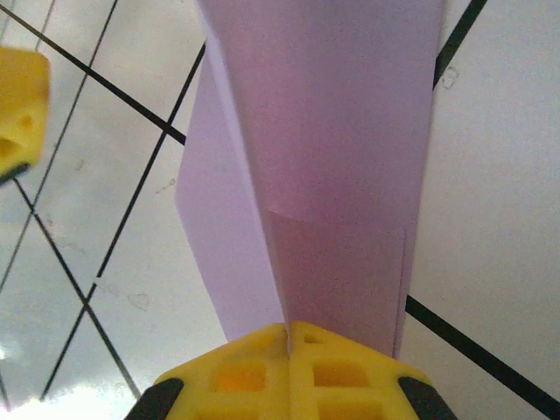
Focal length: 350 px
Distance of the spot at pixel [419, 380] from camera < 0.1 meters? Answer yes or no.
Yes.
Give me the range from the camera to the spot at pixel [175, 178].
Approx. 15.0 centimeters.
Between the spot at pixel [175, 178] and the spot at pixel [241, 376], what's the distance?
Approx. 9.9 centimeters.
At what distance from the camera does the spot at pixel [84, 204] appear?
Approx. 19.2 centimeters.
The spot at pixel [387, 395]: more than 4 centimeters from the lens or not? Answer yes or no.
Yes.
